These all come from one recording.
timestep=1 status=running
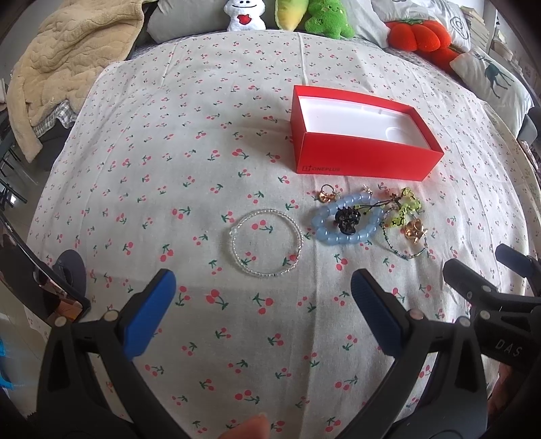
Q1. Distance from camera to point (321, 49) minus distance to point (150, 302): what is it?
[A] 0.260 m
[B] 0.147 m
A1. [A] 0.260 m

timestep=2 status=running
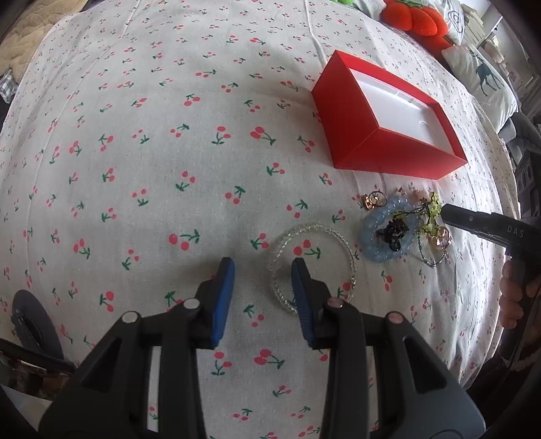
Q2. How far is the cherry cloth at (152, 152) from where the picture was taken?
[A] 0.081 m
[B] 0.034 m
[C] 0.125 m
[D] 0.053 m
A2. [C] 0.125 m

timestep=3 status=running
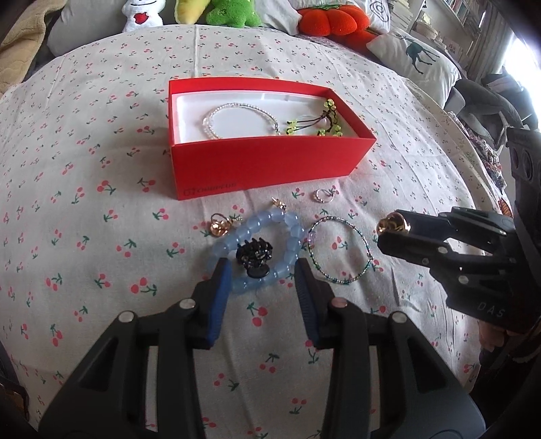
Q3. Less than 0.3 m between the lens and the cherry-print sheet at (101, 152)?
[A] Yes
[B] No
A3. [A] Yes

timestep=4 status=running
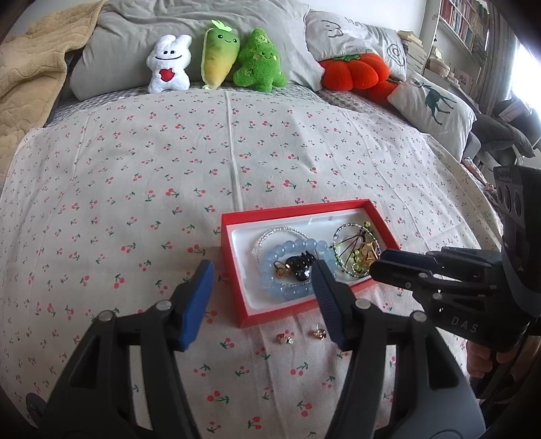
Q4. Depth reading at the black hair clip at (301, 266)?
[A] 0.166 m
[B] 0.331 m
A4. [A] 0.166 m

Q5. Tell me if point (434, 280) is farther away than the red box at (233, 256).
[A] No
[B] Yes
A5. [A] No

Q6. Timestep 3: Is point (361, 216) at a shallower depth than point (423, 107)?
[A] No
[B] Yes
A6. [B] Yes

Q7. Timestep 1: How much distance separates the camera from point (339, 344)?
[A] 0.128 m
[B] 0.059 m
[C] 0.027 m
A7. [A] 0.128 m

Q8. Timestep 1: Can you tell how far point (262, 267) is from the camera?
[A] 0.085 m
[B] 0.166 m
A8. [B] 0.166 m

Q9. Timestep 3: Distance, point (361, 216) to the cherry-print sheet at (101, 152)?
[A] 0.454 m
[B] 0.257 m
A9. [B] 0.257 m

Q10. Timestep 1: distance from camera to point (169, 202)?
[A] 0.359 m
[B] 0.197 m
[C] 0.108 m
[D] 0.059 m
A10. [B] 0.197 m

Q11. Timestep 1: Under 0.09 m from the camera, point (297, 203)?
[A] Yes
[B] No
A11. [B] No

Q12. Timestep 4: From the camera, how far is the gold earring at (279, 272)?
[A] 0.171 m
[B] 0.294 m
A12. [A] 0.171 m

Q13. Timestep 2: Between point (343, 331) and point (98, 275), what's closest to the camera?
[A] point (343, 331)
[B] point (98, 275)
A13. [A] point (343, 331)

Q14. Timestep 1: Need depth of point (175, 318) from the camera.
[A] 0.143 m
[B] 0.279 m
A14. [A] 0.143 m

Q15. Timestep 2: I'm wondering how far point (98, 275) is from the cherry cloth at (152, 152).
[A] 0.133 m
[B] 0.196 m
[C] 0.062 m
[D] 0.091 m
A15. [D] 0.091 m

